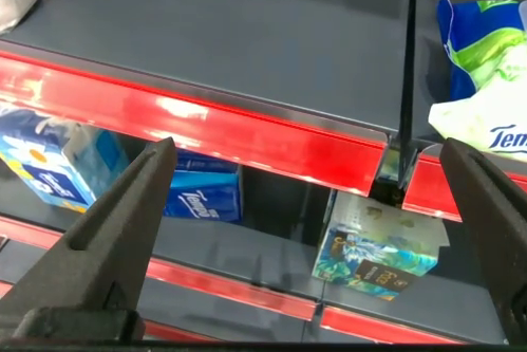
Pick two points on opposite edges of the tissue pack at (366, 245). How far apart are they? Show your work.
Real size ≈ 14.1 cm
Edges: (325, 233), (434, 266)
Size in the image = √((434 - 325)² + (266 - 233)²) = 114 px
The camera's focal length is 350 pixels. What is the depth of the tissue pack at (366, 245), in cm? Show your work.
Distance = focal length · real size / size in the image = 350 · 14.1 / 114 = 43.3 cm
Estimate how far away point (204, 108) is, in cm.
24.6
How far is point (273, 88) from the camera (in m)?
0.249
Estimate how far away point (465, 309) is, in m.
0.573
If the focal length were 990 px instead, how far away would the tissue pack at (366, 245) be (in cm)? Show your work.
Distance = focal length · real size / size in the image = 990 · 14.1 / 114 = 122.4 cm
